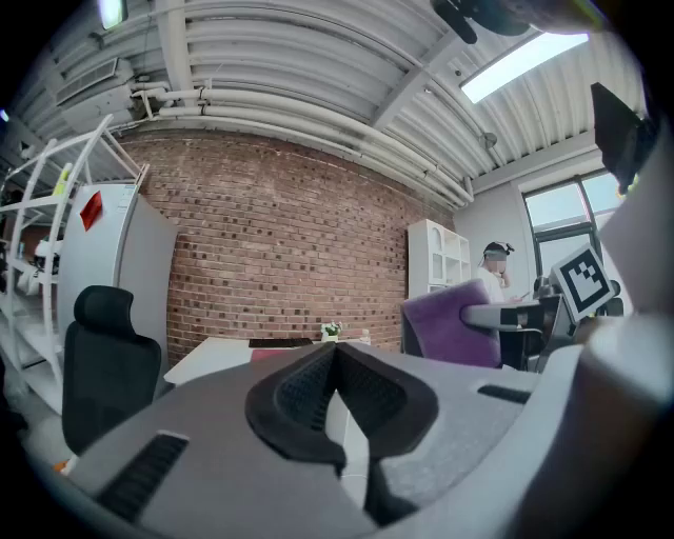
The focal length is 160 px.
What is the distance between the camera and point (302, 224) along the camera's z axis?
4.157ft

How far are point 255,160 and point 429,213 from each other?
221.8 centimetres

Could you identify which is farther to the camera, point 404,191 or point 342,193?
point 404,191

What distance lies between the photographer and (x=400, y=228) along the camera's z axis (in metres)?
1.719

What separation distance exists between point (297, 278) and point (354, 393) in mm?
1171

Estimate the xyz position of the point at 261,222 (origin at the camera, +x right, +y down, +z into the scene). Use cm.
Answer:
(-55.8, -34.4, 113.7)

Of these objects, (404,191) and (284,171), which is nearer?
(284,171)

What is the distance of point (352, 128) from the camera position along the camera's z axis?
1.112m

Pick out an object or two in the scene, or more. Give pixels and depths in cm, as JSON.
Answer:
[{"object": "cloth", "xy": [448, 330], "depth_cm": 19.2}]

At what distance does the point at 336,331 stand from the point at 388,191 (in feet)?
5.287

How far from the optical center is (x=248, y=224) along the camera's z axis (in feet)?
3.594

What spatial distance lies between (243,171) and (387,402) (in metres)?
1.559

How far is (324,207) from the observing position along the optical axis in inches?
53.63

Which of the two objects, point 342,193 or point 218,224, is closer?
point 218,224

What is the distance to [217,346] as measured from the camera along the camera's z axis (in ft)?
2.606

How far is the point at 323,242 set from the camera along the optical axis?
132.9cm

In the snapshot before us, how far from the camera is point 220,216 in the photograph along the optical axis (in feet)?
3.324

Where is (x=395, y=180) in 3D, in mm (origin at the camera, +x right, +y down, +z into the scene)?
(771, -1100, 1793)
